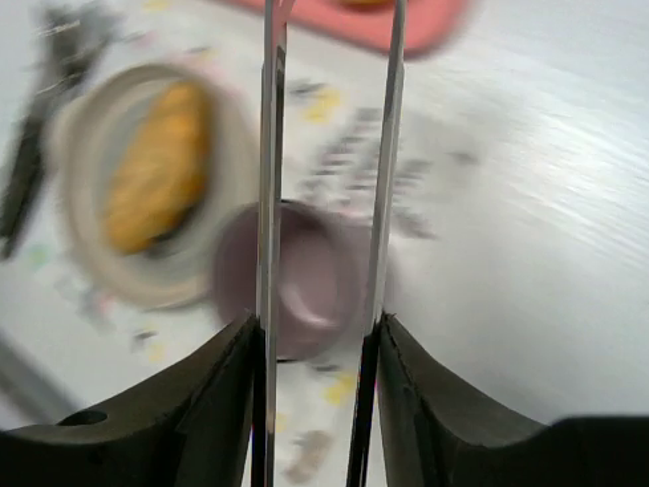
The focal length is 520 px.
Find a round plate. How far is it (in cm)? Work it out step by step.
Pixel: (167, 276)
Opposite edges: (157, 64), (157, 307)
Span in the image = 307 - 64 = 243 px
True span: about 18.7 cm
Distance = focal length * true span / span in the image = 520 * 18.7 / 243 = 40.0 cm
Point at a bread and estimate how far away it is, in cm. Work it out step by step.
Pixel: (161, 174)
Opposite edges: (122, 252), (207, 91)
Span in the image = sqrt((207 - 122)^2 + (252 - 91)^2) = 182 px
True span: about 12.9 cm
Distance = focal length * true span / span in the image = 520 * 12.9 / 182 = 36.9 cm
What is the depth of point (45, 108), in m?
0.46
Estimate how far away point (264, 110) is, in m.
0.37
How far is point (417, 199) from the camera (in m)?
0.33
